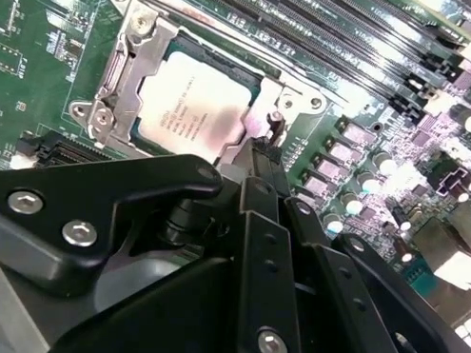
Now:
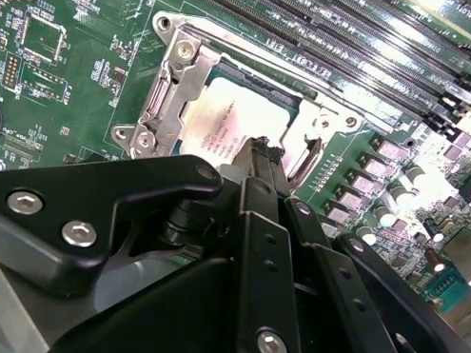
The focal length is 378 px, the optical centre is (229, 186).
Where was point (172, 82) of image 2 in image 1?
[129, 56]
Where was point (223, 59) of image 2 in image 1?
[181, 33]
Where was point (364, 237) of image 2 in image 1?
[331, 224]
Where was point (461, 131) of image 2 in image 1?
[425, 114]
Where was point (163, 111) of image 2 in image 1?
[120, 87]
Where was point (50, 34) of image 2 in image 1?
[3, 2]
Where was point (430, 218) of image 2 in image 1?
[398, 206]
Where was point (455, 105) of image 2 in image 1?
[421, 87]
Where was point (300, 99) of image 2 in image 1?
[261, 77]
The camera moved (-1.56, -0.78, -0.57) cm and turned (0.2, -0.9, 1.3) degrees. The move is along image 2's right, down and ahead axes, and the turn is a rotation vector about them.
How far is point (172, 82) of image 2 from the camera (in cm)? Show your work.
In image 1: (129, 56)
Lens distortion: small
Without the rotation = (129, 56) rotated by (-0.2, 0.9, -1.3) degrees = (133, 60)
Shift in x = 133 − 172 = -39 px
Pixels from centre = 133 − 229 = -96 px
Depth = (focal length × move right − pixels from centre × move ahead) ÷ shift = (378 × (-1.56) − (-96) × (-0.57)) ÷ (-39) = (-589.68 − 54.72) ÷ (-39) = -644.4 ÷ (-39) = 16.5 cm
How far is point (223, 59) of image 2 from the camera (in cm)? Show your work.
In image 1: (181, 33)
Lens distortion: small
Without the rotation = (181, 33) rotated by (-0.2, 0.9, -1.3) degrees = (184, 36)
Shift in x = 184 − 223 = -39 px
Pixels from centre = 184 − 229 = -45 px
Depth = (focal length × move right − pixels from centre × move ahead) ÷ shift = (378 × (-1.56) − (-45) × (-0.57)) ÷ (-39) = (-589.68 − 25.65) ÷ (-39) = -615.33 ÷ (-39) = 15.8 cm
